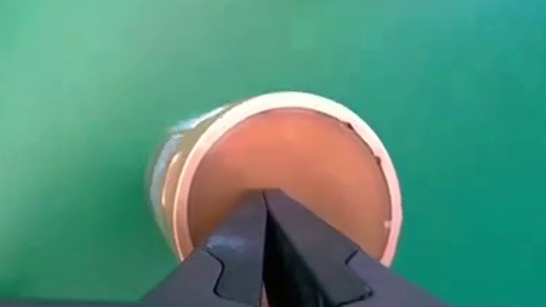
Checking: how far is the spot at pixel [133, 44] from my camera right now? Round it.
8 inches
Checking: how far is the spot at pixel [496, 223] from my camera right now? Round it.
11 inches
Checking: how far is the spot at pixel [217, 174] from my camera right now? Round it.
4 inches
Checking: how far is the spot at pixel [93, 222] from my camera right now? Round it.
8 inches
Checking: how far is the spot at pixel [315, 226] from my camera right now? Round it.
3 inches
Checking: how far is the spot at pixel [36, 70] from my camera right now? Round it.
7 inches
